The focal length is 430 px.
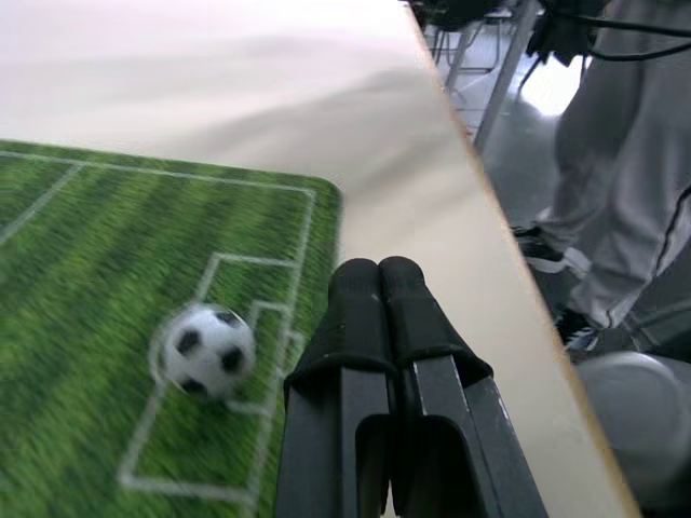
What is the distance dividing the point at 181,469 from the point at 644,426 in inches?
11.99

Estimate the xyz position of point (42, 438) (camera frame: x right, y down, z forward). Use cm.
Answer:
(-7.3, 4.3, 10.2)

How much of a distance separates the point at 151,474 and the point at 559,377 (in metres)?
0.113

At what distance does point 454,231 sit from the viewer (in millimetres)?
175

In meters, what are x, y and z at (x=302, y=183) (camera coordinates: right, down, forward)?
(-0.019, -0.035, 0.192)

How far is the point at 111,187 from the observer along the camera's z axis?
181 millimetres

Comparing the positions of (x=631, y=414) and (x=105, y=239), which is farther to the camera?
(x=631, y=414)

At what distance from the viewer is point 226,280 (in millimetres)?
145

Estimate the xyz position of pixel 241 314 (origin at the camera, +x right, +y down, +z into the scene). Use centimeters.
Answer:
(-3.3, 1.7, 13.3)

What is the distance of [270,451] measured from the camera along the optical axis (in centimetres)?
10.2

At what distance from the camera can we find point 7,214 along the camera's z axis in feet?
0.538

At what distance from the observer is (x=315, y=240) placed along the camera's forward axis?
16.3cm

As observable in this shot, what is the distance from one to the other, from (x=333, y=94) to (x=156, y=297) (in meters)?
0.190

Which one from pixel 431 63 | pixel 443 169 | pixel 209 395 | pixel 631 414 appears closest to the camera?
pixel 209 395

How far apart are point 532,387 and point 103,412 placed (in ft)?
0.383

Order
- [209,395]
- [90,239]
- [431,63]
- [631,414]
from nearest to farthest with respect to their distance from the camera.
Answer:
1. [209,395]
2. [90,239]
3. [631,414]
4. [431,63]

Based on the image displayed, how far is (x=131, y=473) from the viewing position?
0.318 feet

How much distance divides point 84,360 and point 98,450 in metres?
0.028

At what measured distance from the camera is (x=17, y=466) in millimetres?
97

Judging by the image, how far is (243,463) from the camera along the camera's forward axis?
0.100 meters

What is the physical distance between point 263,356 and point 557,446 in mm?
82

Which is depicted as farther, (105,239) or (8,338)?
(105,239)

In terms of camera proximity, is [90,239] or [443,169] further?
[443,169]
